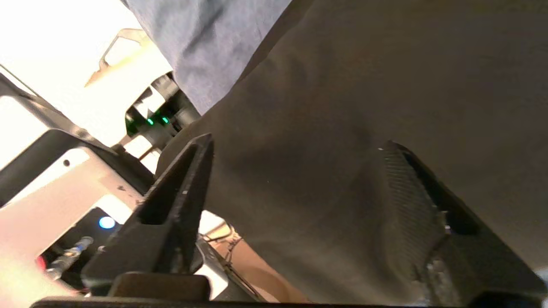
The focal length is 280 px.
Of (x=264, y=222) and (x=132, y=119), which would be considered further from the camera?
(x=132, y=119)

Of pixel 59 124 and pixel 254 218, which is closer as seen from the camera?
pixel 254 218

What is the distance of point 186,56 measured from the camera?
0.796 ft

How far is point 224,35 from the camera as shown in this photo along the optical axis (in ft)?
0.708

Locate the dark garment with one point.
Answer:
(343,85)

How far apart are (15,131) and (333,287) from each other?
37.8cm

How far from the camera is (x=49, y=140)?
328 mm

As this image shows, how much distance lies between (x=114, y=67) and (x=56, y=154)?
50.9 centimetres

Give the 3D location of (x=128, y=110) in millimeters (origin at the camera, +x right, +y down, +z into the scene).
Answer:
(-444, -135, 831)

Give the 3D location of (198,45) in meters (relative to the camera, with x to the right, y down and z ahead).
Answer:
(-0.064, -0.092, 0.230)

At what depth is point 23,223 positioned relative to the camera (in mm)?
204

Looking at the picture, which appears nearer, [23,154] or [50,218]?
[50,218]

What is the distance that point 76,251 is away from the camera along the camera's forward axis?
0.367 meters

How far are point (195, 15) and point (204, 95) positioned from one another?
2.97 inches

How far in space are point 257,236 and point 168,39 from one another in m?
0.185

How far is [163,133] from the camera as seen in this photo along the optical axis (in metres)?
0.864

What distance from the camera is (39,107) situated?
32.5cm

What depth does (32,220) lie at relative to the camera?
0.695ft
